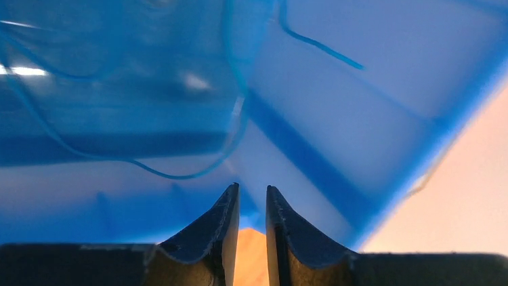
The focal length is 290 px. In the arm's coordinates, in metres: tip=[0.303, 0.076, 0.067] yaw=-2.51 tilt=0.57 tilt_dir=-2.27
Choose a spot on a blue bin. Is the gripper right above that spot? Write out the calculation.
Blue bin: at (206, 84)
Going straight down, the gripper lands at: (201, 128)
Gap right in the picture ≈ 0.005 m
Gap up in the picture ≈ 0.029 m
Picture right, in the arm's axes = (cos(yaw), sin(yaw)) = (cos(-2.51), sin(-2.51)) = (-0.807, -0.590)
Picture up, in the arm's axes = (-sin(yaw), cos(yaw)) = (0.590, -0.807)
Move = gap right * picture right + gap up * picture up = 0.005 * (-0.807, -0.590) + 0.029 * (0.590, -0.807) = (0.013, -0.026) m
Target = tip + move = (0.303, 0.076) + (0.013, -0.026) = (0.316, 0.050) m
Length of the move = sqrt(0.013^2 + (-0.026)^2) = 0.029 m
Lined up (within 0.02 m)? 0.029 >= 0.02, so no
